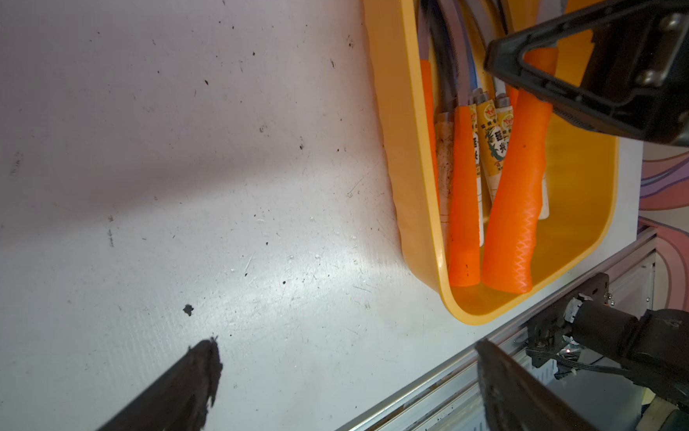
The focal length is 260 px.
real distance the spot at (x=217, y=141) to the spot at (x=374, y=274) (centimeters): 16.6
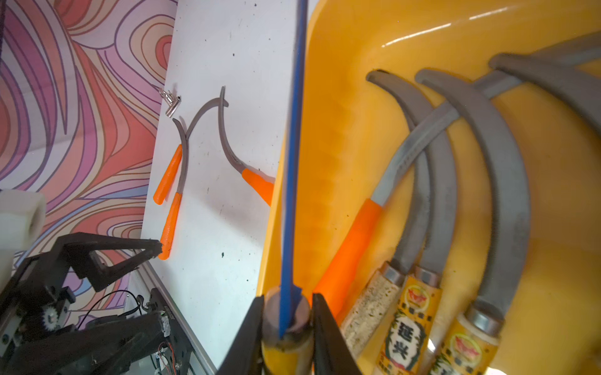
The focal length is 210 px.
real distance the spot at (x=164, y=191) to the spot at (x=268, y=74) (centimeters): 35.1
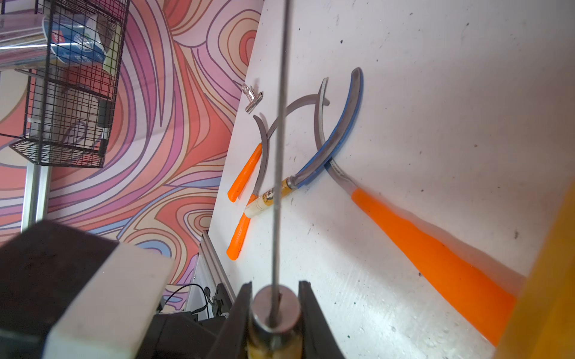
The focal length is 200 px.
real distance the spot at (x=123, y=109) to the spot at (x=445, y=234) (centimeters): 61.7
